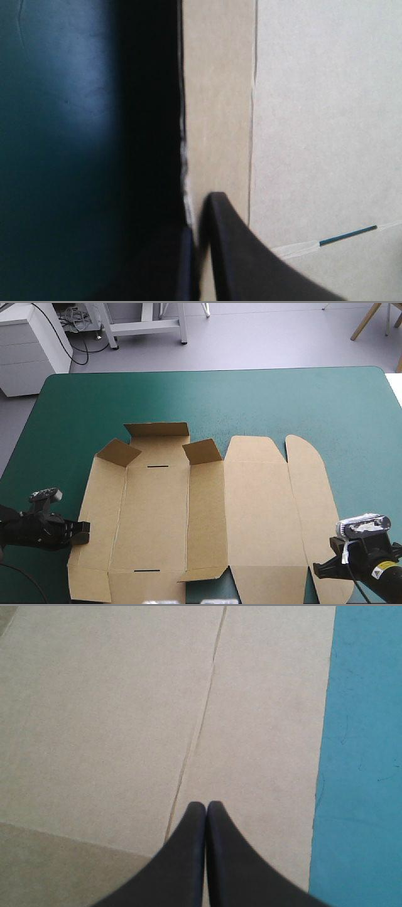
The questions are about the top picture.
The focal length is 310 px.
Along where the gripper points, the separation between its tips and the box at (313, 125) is 8.8cm.
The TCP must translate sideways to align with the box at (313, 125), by 7.3cm to the right.
